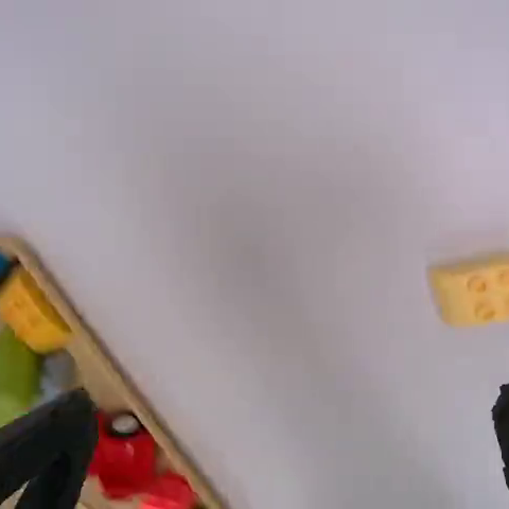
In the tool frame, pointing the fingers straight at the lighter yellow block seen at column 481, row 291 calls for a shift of 0.10m right and 0.04m down.
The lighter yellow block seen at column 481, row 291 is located 0.17m from the end effector's fingertips.
